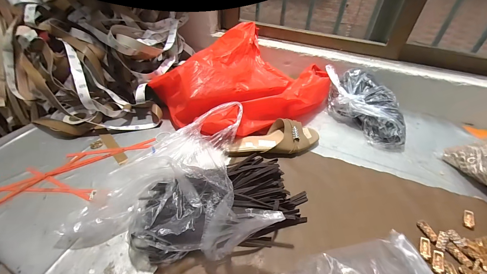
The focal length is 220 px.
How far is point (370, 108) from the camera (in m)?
0.581
